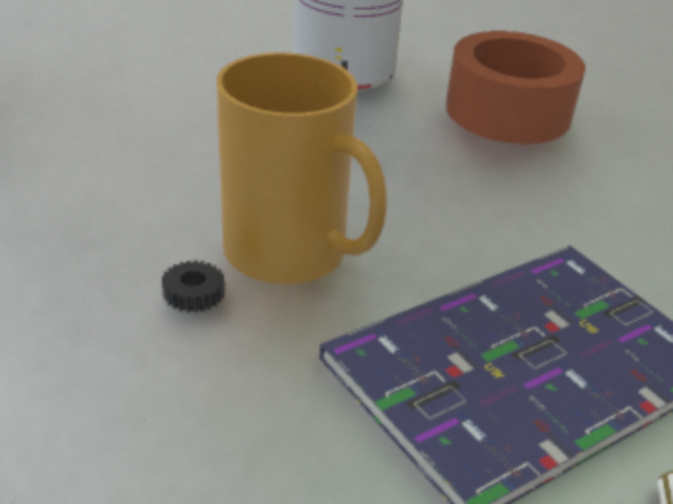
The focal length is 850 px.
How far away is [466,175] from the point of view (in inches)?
25.36

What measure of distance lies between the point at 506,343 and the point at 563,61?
32.4cm

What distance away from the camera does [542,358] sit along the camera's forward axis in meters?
0.467

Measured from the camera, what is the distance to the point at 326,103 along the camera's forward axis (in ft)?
1.740

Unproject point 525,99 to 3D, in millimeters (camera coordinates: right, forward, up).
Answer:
(147, 667, 117)

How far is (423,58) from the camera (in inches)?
31.86

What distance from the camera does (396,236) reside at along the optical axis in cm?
57.5

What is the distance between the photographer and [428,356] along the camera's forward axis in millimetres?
463

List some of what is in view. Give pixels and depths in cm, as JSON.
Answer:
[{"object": "mug", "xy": [291, 166], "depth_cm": 47.8}, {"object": "book", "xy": [521, 377], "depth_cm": 45.4}]

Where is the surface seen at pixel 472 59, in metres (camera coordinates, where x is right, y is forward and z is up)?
(0.109, 0.694, 0.152)

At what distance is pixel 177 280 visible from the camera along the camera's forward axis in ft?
1.658

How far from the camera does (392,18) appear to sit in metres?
0.716
